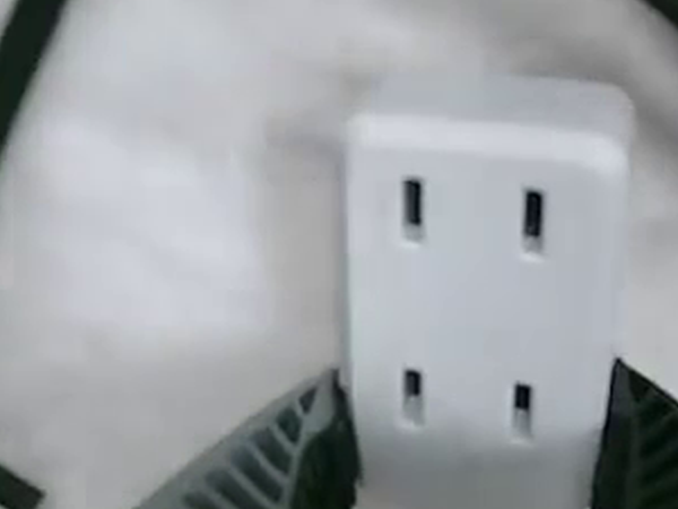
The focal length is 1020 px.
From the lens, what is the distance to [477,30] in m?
0.114

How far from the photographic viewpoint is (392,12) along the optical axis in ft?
0.377

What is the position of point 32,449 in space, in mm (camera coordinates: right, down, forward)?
(-41, 26, 144)

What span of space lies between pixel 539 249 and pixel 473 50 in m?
0.029

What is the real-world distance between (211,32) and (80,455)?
6.1cm

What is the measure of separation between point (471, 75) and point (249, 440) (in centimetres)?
4.5

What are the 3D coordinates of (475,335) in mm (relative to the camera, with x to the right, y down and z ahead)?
(14, 8, 103)

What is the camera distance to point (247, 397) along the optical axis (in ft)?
0.449

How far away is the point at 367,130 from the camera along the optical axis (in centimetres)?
9.9

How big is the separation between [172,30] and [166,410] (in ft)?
0.165

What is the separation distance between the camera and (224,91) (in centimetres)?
12.2

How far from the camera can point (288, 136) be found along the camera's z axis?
12.2cm

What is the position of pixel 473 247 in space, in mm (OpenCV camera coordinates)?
(13, -1, 100)

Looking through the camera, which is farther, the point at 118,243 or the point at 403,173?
the point at 118,243

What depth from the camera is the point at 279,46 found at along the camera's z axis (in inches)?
4.66

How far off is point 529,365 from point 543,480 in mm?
14

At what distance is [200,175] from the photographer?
126 mm

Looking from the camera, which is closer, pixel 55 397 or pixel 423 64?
pixel 423 64

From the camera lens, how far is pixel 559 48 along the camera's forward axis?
0.372ft

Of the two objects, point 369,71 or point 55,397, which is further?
point 55,397
